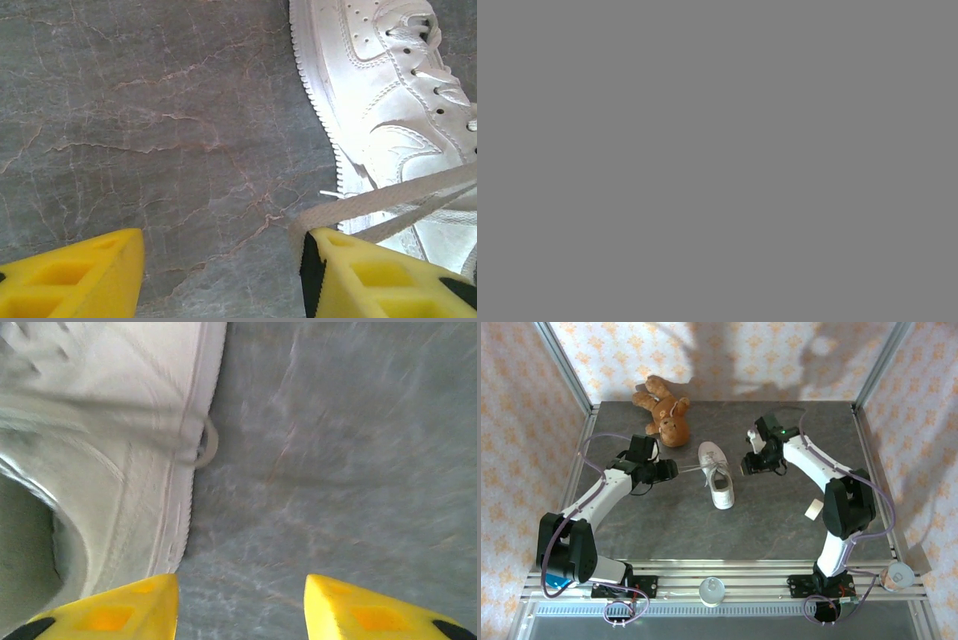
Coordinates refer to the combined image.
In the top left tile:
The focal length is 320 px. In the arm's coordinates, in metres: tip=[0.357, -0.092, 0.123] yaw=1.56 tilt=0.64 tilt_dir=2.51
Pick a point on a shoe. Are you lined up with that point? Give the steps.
Shoe: pixel (381, 69)
Going straight down, the gripper lands at: (151, 191)
Error right in the picture ~ 0.123 m
Error up in the picture ~ 0.072 m
Picture right, in the arm's axes = (cos(yaw), sin(yaw)) = (cos(1.56), sin(1.56)) = (0.011, 1.000)
Picture up, in the arm's axes = (-sin(yaw), cos(yaw)) = (-1.000, 0.011)
Move = error right * picture right + error up * picture up = 0.123 * (0.011, 1.000) + 0.072 * (-1.000, 0.011) = (-0.071, 0.124) m
Target = tip + move = (0.357, -0.092) + (-0.071, 0.124) = (0.286, 0.032) m
Length of the move = sqrt((-0.071)**2 + 0.124**2) = 0.143 m
Lined up (within 0.02 m)? 0.143 >= 0.02, so no
